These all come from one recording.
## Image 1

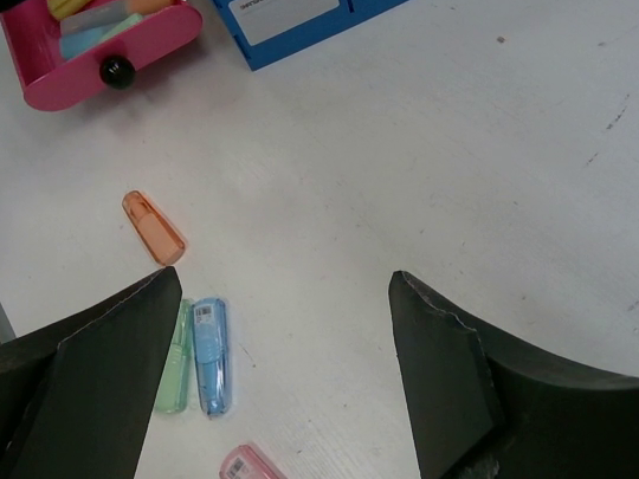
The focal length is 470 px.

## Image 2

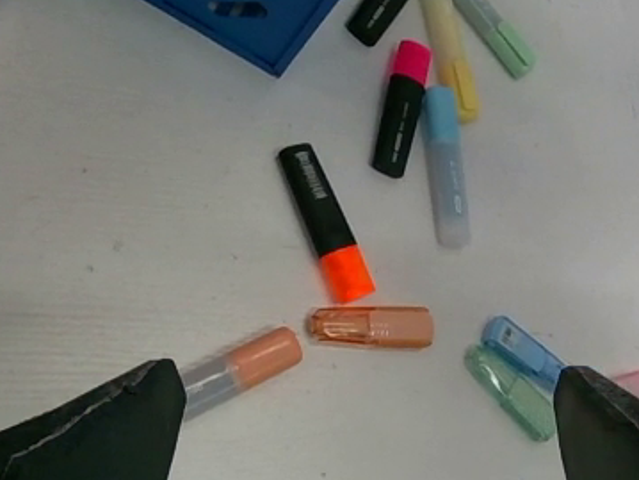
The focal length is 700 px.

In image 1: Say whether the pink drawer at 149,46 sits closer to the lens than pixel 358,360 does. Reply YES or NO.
NO

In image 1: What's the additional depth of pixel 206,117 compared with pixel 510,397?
36.8 cm

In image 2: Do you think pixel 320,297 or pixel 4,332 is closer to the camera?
Pixel 4,332

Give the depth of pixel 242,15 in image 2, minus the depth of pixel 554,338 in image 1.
13.8 cm

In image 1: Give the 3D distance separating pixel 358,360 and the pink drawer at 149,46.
32.4 cm

